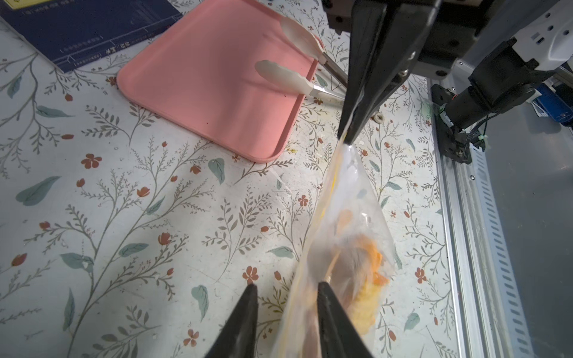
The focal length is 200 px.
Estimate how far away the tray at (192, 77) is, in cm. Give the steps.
Actual size ≈ 22.2 cm
Opposite edges: (162, 35), (300, 104)
Size in the image = √((300 - 162)² + (104 - 35)²) = 154 px
Depth = focal length × actual size / size in the image = 200 × 22.2 / 154 = 28.8 cm
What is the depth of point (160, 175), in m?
0.22
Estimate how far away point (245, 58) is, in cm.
33.2
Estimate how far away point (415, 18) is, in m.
0.11
